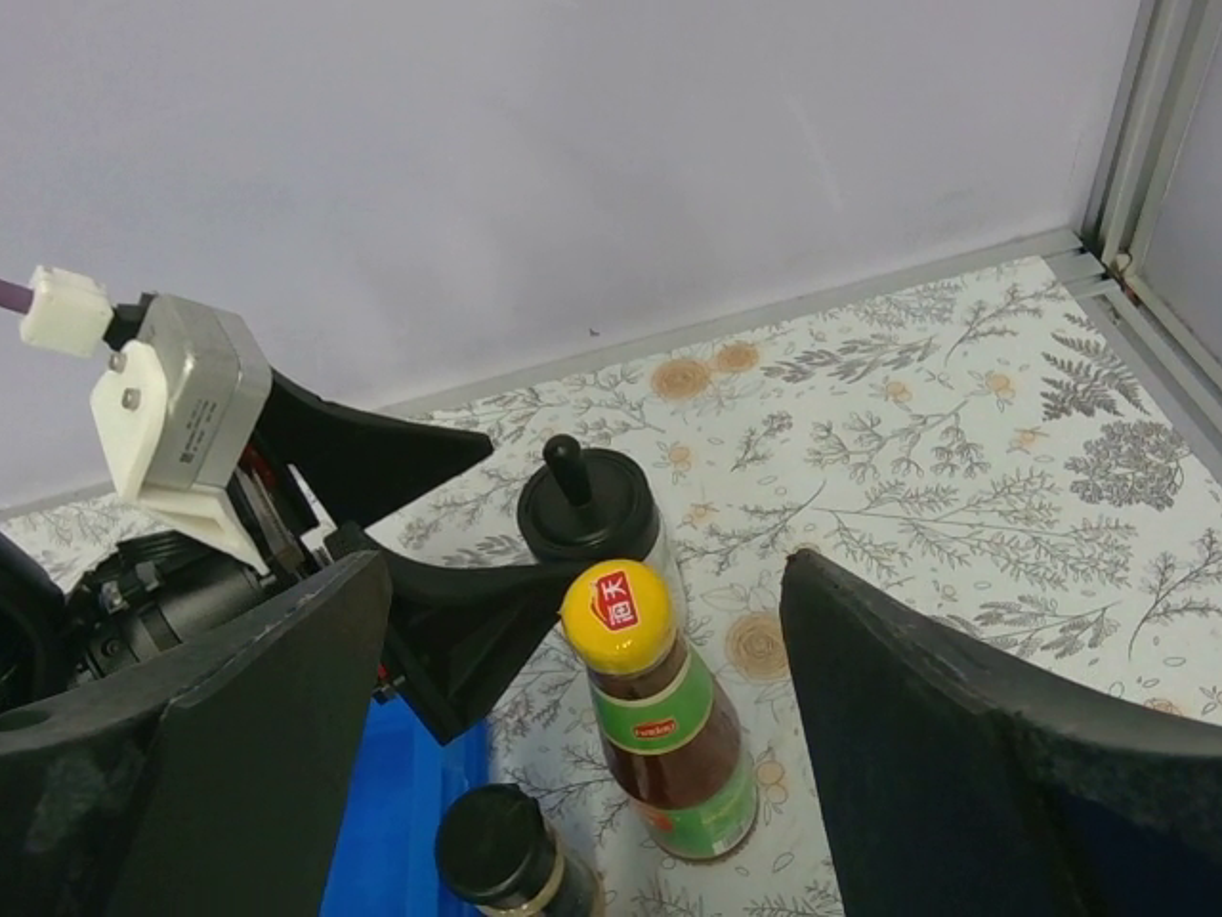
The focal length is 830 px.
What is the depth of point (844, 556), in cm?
44.6
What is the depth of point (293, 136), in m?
0.471
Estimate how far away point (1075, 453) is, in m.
0.451
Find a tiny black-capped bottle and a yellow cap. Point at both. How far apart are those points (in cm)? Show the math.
Tiny black-capped bottle: at (506, 864), depth ≈ 28.4 cm
Yellow cap: at (619, 602), depth ≈ 24.1 cm
Difference across the image ≈ 10.4 cm
Depth difference = 28.4 - 24.1 = 4.3 cm
Distance = √(difference across the image² + depth difference²) = √(10.4² + 4.3²) = 11.3 cm
